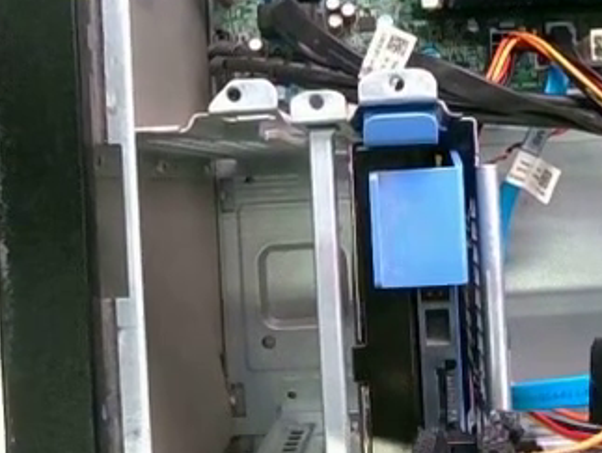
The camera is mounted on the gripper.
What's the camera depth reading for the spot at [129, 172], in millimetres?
161
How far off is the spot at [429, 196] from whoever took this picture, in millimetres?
162
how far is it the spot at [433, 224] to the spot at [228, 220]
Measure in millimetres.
176
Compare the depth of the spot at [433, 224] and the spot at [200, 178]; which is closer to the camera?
spot at [433, 224]
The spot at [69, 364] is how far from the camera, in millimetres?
157
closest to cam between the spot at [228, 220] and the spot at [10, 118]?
spot at [10, 118]
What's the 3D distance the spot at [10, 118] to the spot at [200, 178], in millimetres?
147
